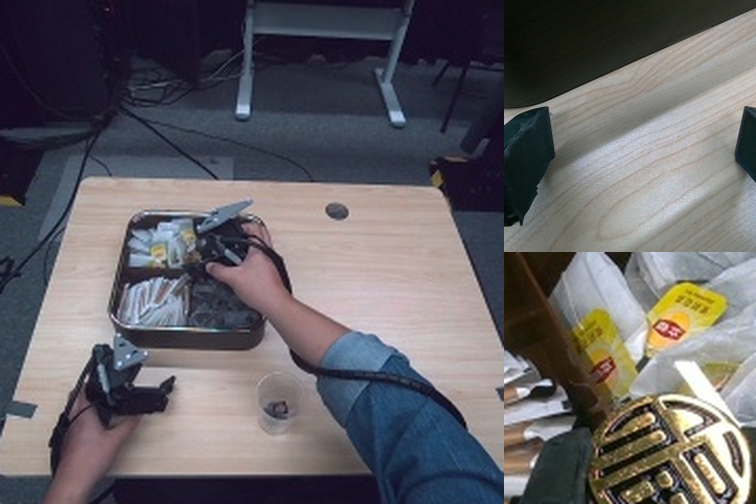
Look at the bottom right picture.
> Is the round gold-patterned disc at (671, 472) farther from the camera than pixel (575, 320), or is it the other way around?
Pixel (575, 320).
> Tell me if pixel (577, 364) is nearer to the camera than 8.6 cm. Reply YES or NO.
NO.
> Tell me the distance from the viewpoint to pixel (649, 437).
9.1 cm.
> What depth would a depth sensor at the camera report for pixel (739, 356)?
14.9 cm.
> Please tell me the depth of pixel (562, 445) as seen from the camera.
9.0 cm.
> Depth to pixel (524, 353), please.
18.3 cm.
